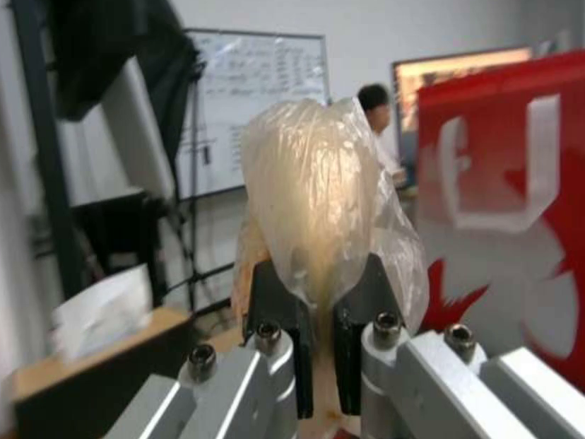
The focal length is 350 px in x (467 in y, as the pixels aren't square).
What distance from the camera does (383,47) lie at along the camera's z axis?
367.7 centimetres

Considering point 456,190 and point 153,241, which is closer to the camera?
point 456,190

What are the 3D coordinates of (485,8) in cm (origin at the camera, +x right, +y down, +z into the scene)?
(264.9, -217.9, 480.6)

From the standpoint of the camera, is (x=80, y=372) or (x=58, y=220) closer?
(x=80, y=372)

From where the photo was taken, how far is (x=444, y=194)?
19.79 inches

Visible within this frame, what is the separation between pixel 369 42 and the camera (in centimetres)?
354.4

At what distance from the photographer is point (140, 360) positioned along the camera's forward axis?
0.461 meters

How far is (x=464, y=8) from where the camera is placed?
14.835 ft

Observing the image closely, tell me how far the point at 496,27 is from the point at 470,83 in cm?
564.2

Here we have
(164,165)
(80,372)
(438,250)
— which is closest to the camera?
(80,372)

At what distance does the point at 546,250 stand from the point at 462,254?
10.4cm

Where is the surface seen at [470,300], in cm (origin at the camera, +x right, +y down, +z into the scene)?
(25.0, 8.5, 49.0)

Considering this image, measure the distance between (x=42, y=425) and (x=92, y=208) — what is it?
2.205m

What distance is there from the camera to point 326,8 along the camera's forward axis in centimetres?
319.2

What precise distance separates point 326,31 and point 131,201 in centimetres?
207.2

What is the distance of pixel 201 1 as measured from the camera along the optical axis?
248.5 centimetres

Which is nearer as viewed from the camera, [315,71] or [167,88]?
[167,88]

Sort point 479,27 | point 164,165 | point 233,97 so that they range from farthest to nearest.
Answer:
point 479,27 → point 233,97 → point 164,165

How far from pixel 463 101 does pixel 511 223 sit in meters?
0.129

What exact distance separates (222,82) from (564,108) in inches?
93.27

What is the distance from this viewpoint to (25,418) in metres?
0.377

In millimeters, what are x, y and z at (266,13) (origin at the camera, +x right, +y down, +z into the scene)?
(-216, -1266, 2820)

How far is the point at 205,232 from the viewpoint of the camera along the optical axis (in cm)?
271.2
